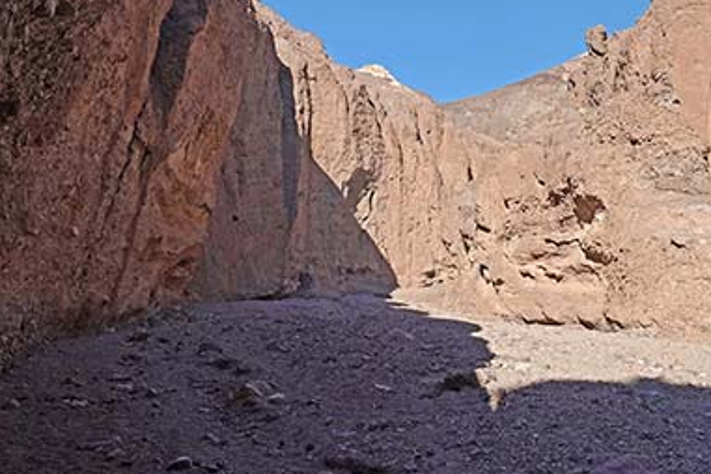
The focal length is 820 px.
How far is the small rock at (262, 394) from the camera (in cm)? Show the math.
Opposite edges: (233, 395), (285, 394)
Actual span ≈ 32.6 cm
Apparent span = √((285 − 233)² + (395 − 394)²) = 52 px
Distance from the camera = focal length × actual span / apparent span = 820 × 32.6 / 52 = 514.1 cm
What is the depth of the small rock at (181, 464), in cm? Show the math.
Opposite edges: (166, 467), (193, 464)
Actual span ≈ 12.9 cm
Apparent span = √((193 − 166)² + (467 − 464)²) = 27 px
Distance from the camera = focal length × actual span / apparent span = 820 × 12.9 / 27 = 391.8 cm
